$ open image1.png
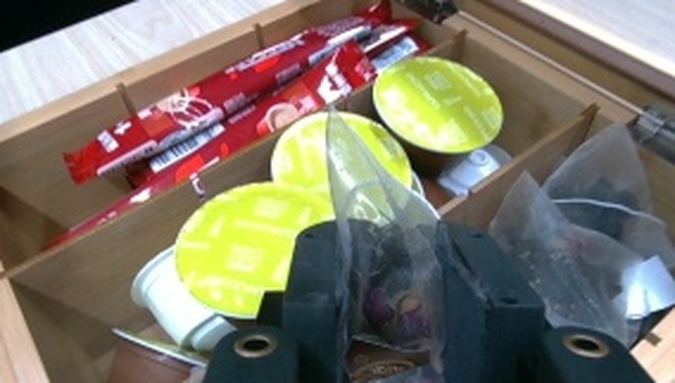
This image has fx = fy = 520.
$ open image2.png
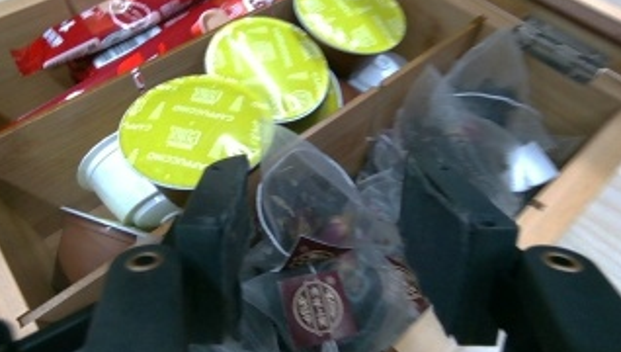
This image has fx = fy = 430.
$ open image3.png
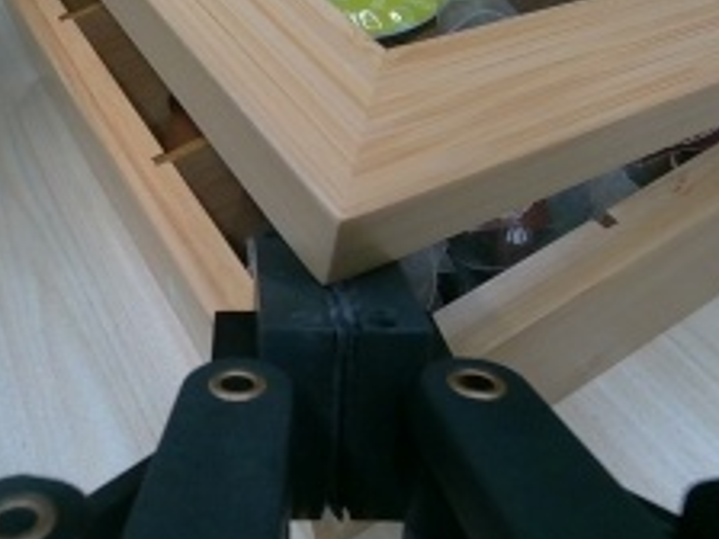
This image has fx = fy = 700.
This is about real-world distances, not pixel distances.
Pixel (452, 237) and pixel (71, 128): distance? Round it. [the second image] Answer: About 15 centimeters, straight-line.
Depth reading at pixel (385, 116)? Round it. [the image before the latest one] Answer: Pixel (385, 116) sits about 19 centimeters away.
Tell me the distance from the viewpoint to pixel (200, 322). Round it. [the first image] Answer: The depth is 18 centimeters.
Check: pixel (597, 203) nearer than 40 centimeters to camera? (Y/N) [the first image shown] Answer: Y
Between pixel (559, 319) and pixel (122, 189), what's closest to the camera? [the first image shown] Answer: It's pixel (559, 319).
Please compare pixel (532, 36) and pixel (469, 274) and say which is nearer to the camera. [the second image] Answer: Pixel (469, 274) is nearer the lens.
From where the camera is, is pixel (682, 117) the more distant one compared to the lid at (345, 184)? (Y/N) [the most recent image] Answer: Y
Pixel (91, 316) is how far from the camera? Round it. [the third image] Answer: 22 centimeters or so.
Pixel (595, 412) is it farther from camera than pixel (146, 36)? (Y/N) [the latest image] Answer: Y
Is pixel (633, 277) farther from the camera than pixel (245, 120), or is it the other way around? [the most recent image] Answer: The farther one is pixel (633, 277).
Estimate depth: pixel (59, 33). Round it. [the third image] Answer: Estimated at 19 centimeters.
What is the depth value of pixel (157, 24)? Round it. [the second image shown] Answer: 19 centimeters.
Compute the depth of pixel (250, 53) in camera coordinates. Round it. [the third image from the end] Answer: About 25 centimeters from the camera.
